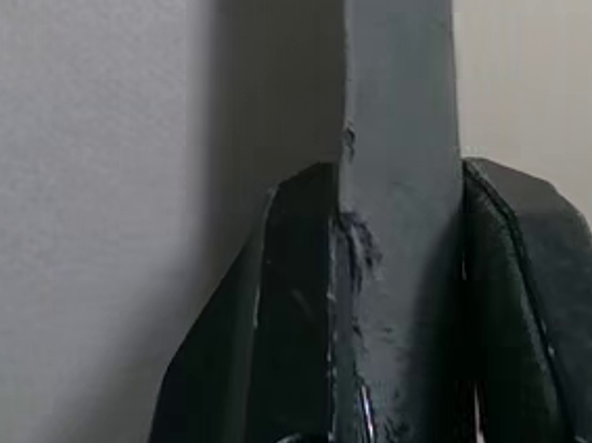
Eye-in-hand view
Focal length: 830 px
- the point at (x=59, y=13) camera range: 10.5cm.
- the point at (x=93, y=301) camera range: 9.6cm.
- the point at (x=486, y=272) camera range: 7.3cm.
